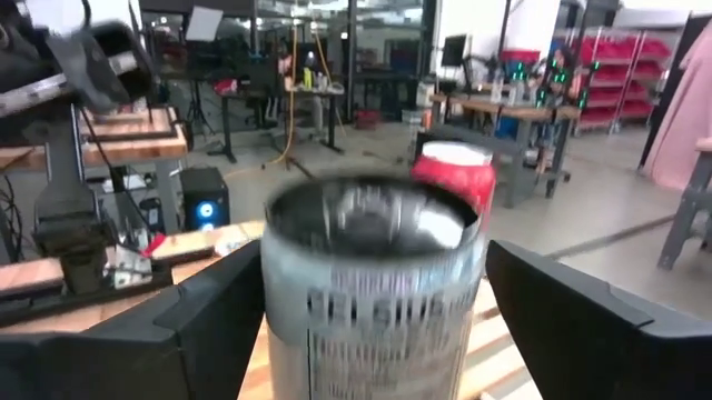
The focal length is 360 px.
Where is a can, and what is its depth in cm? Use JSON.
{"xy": [373, 290], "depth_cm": 7.1}
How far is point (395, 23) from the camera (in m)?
5.17
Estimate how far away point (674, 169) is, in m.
3.83
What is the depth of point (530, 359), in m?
0.09
